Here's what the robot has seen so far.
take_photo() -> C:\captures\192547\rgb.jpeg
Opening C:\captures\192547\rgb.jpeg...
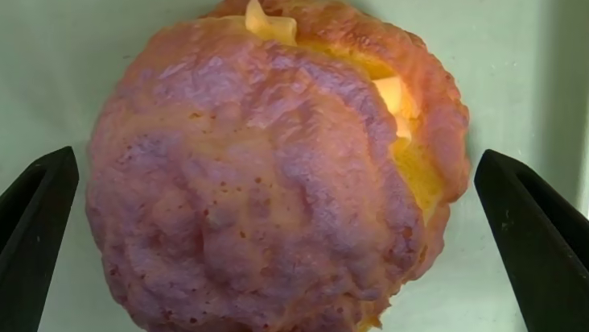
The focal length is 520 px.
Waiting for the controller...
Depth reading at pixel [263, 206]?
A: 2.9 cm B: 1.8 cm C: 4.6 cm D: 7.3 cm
D
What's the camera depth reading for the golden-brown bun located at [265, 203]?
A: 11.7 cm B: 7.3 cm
B
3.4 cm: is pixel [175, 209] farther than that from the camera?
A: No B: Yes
B
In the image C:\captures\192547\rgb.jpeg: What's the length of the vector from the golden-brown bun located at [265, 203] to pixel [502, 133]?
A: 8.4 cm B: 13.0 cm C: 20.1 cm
A
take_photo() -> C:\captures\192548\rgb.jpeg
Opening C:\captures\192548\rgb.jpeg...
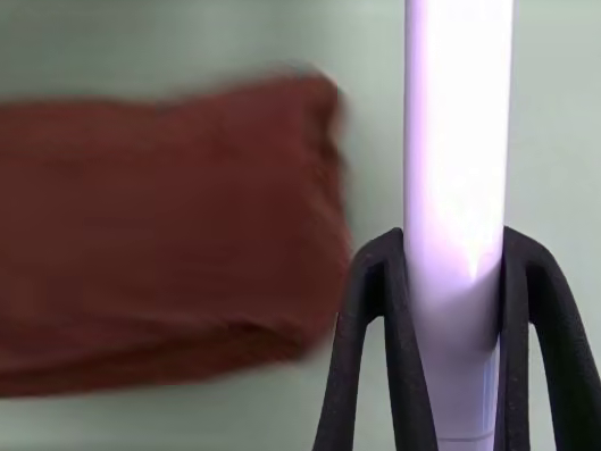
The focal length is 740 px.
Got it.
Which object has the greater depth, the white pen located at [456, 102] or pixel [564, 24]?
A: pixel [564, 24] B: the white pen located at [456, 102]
A
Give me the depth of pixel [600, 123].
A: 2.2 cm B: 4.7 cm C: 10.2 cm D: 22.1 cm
D
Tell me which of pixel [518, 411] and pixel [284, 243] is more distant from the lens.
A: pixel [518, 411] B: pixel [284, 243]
B
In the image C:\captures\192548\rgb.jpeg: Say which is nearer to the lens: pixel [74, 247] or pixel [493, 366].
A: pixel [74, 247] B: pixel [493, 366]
B
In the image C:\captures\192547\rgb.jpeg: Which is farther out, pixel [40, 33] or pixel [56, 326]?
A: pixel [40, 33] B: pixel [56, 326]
B
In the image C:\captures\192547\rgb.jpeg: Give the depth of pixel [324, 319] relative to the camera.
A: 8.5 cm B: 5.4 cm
A
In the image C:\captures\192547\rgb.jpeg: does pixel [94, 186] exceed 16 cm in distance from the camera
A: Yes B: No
B
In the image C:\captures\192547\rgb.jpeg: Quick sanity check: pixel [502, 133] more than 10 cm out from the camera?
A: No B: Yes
B
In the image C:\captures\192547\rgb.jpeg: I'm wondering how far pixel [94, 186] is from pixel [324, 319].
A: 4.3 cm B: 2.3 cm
A
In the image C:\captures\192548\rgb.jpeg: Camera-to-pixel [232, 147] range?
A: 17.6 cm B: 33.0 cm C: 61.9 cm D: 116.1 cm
A
